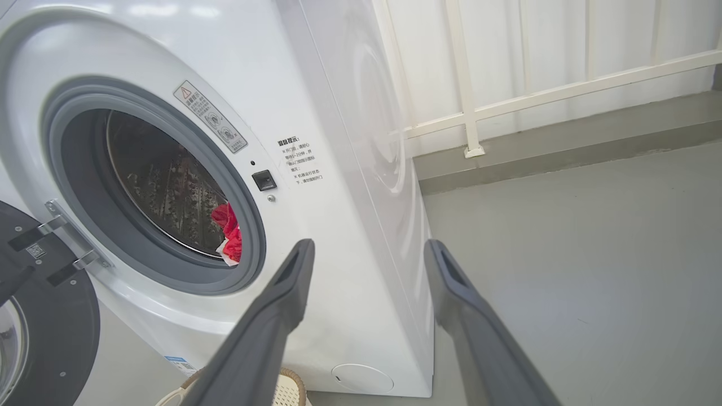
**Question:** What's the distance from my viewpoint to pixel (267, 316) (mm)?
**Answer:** Pixel (267, 316) sits about 69 mm away.

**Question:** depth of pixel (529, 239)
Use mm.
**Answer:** 702 mm or so.

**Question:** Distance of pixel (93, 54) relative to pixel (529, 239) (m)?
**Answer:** Looks like 0.861 m.

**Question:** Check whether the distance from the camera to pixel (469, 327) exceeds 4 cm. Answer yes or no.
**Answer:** Yes

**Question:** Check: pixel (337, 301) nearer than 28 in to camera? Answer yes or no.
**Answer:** Yes

